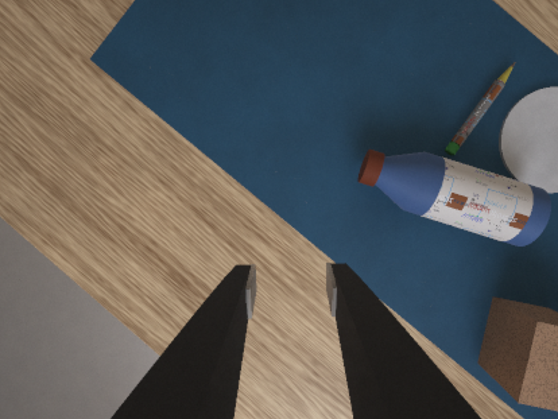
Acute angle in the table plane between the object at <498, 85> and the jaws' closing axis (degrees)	54°
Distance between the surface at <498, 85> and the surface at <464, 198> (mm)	119 mm
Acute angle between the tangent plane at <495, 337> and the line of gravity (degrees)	0°
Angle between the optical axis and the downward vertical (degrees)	5°
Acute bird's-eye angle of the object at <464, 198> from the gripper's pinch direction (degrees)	18°
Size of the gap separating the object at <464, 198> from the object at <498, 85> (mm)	14 mm
